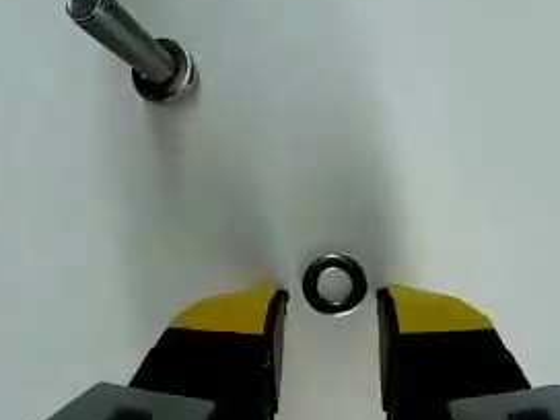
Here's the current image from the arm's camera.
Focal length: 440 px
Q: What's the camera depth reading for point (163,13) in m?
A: ~0.135 meters
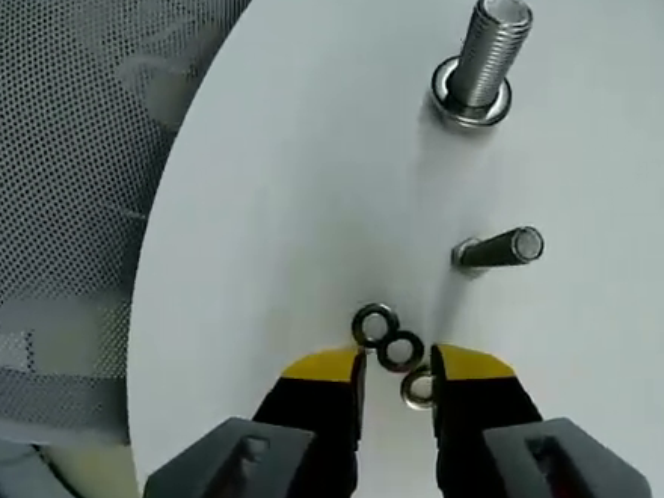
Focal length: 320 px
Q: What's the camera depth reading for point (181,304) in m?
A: ~0.148 meters
